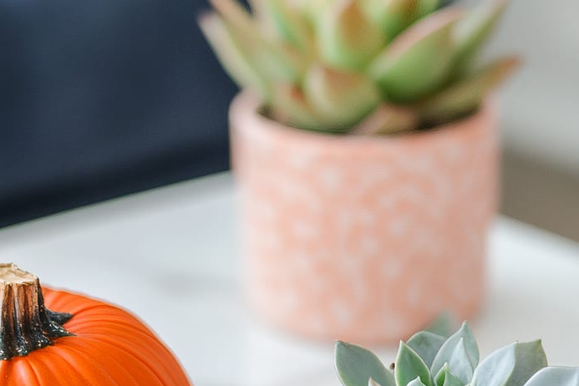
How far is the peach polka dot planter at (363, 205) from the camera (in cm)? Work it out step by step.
Endpoints: (240, 213), (495, 213)
Actual size ≈ 16.5 cm
Apparent size = 495 − 240 = 255 px
Focal length ≈ 1350 px
Depth = focal length × actual size / apparent size = 1350 × 16.5 / 255 = 87.4 cm
